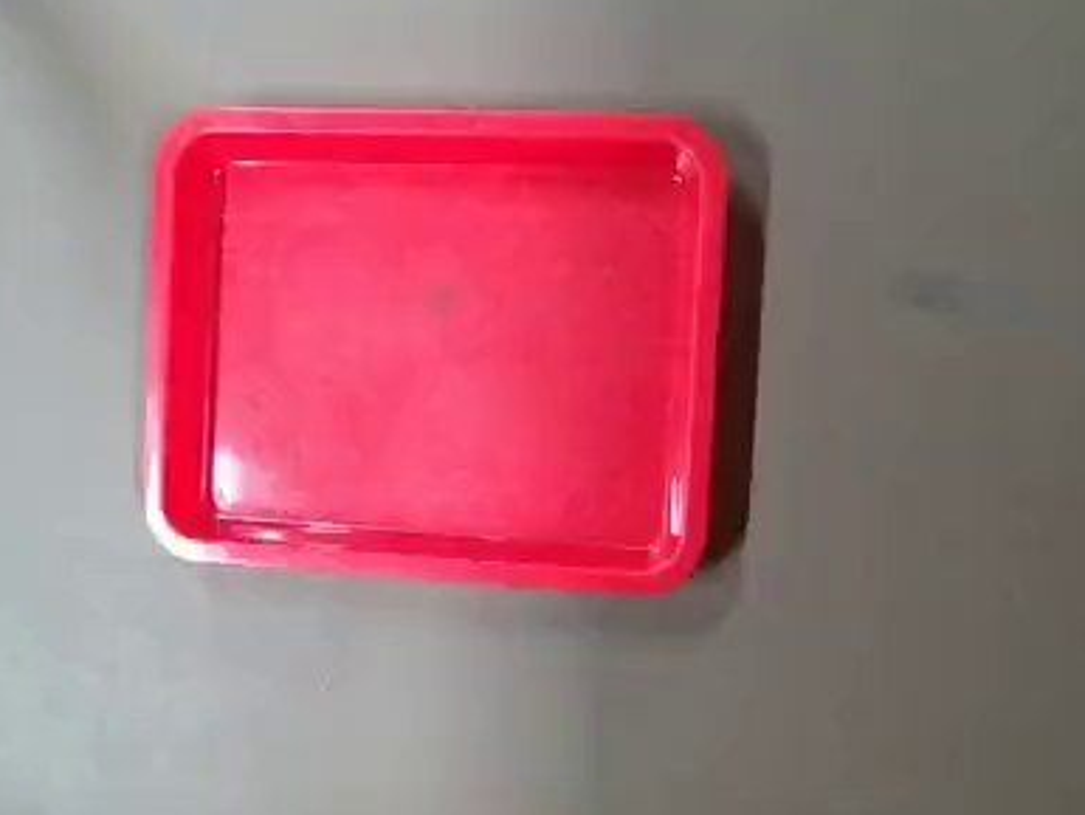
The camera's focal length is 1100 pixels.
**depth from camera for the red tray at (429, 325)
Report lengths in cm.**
About 64.7 centimetres.

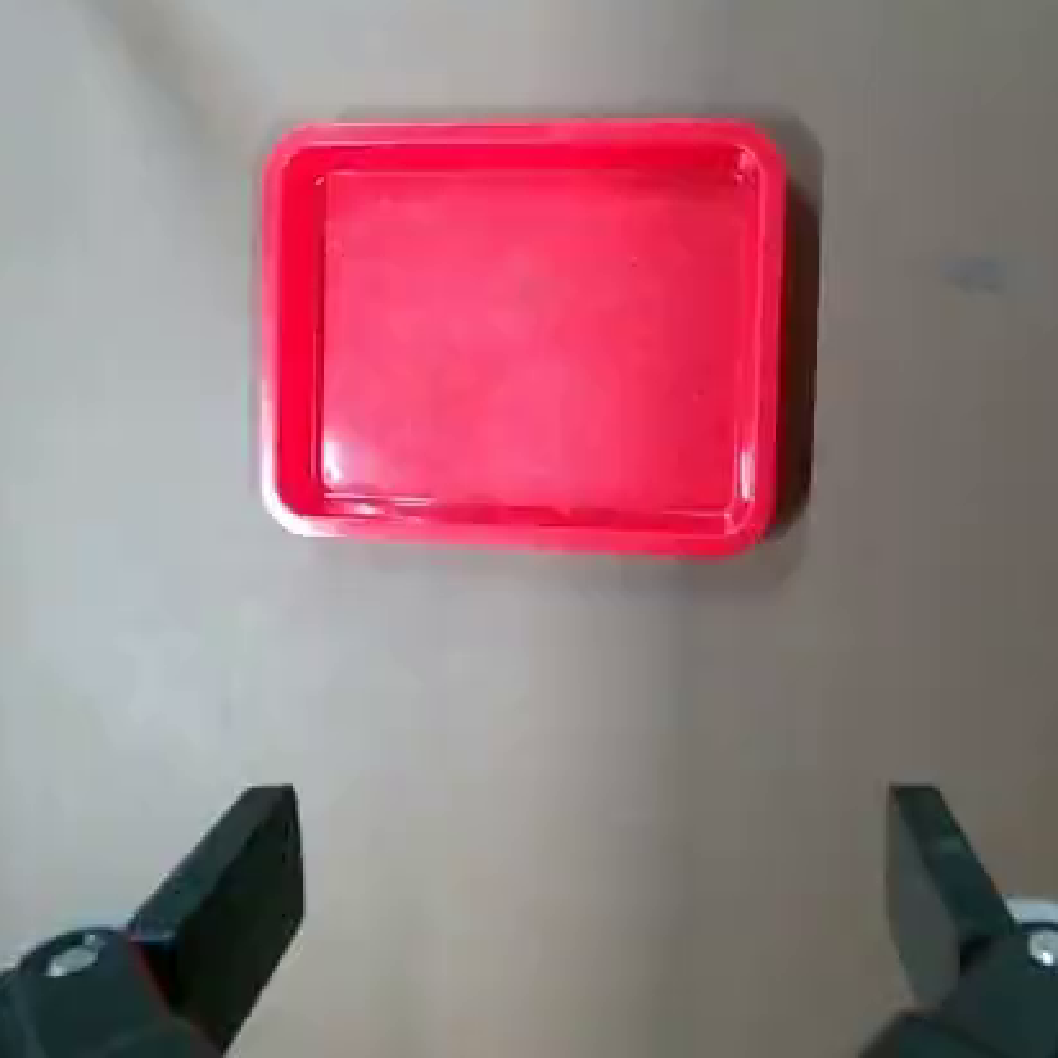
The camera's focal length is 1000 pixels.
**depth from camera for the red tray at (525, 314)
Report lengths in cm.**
About 64.6 centimetres.

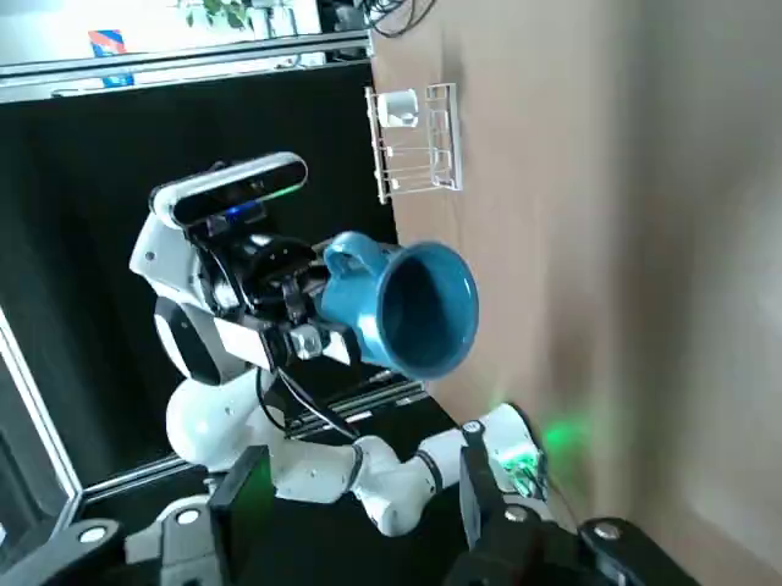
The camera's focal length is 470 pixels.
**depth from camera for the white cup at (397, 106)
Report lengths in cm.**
About 103.0 centimetres.

